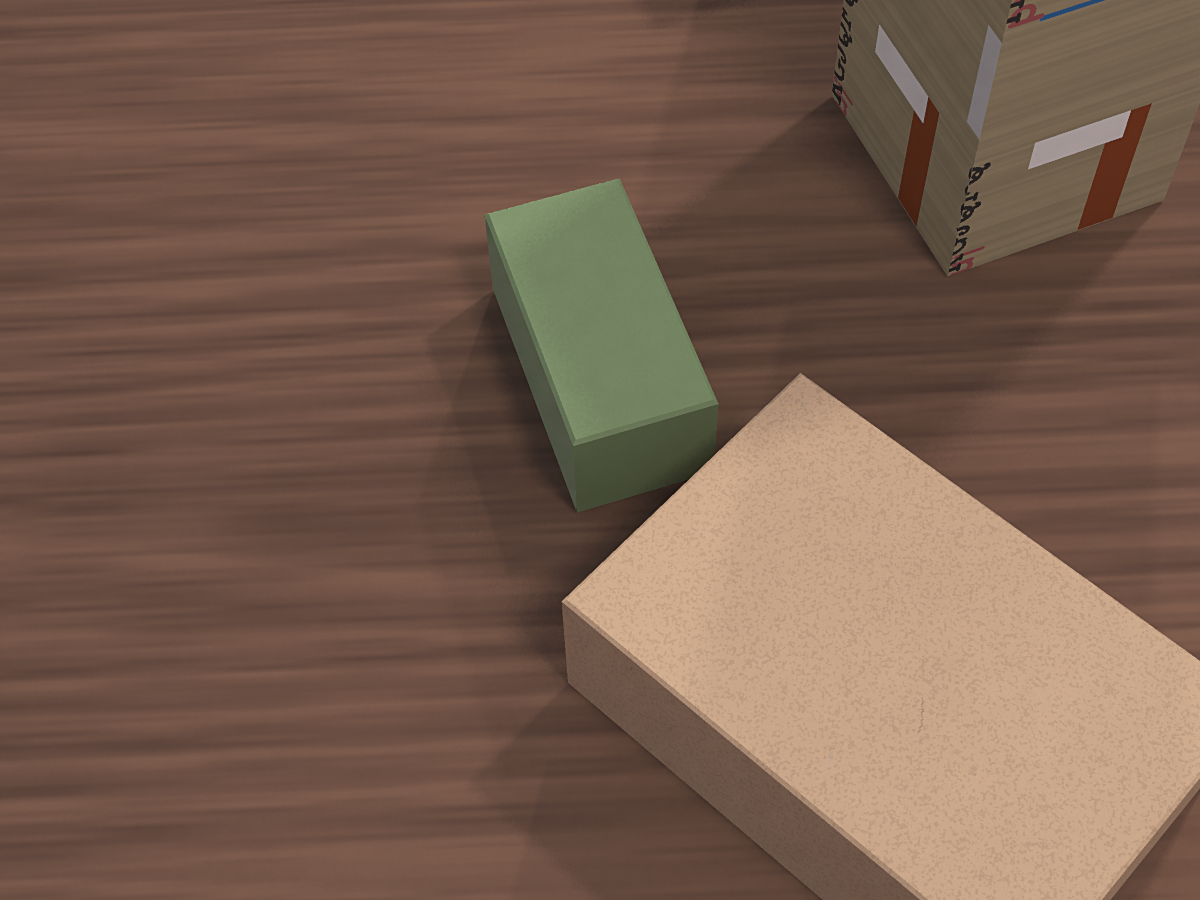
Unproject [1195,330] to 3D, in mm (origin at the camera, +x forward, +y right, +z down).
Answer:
(482, 155, -31)

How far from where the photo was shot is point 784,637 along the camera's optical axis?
391 mm

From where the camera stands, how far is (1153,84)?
1.496 feet

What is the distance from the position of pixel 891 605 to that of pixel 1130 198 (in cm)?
16.4

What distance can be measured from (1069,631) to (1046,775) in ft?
0.109

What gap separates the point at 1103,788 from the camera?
372 mm

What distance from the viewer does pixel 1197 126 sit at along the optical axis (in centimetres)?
51.9

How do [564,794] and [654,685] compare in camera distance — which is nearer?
[654,685]

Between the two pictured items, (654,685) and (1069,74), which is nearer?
(654,685)

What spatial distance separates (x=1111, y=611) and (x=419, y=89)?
0.830ft

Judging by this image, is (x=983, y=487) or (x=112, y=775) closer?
(x=112, y=775)

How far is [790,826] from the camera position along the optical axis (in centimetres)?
38.7

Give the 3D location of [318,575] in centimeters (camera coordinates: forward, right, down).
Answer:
(44.9, -6.8, 3.0)

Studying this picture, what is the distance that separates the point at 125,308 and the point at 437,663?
13.6 cm

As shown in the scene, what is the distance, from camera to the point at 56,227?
507 mm

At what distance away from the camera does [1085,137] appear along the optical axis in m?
0.463

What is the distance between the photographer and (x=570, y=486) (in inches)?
17.87
